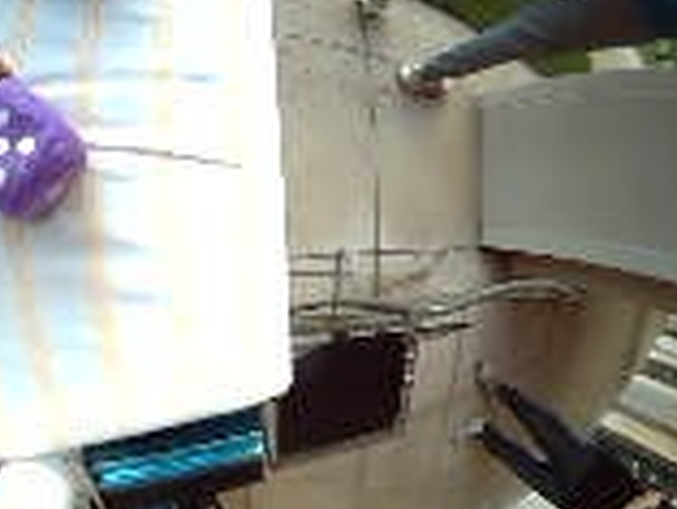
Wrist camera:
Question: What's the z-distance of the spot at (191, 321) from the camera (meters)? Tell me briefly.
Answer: Roughly 0.25 m.

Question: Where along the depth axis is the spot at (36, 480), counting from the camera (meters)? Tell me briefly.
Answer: It's 0.17 m away.

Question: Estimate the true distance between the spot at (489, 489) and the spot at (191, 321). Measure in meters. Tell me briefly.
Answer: Roughly 3.05 m.

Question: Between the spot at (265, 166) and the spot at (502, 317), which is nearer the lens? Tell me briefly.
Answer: The spot at (265, 166) is nearer the lens.

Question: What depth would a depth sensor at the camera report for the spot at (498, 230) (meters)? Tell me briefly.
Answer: Approximately 1.53 m.

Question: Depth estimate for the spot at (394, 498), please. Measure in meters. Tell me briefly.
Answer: 1.55 m or so.

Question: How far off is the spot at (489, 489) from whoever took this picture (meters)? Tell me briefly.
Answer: The depth is 2.21 m.

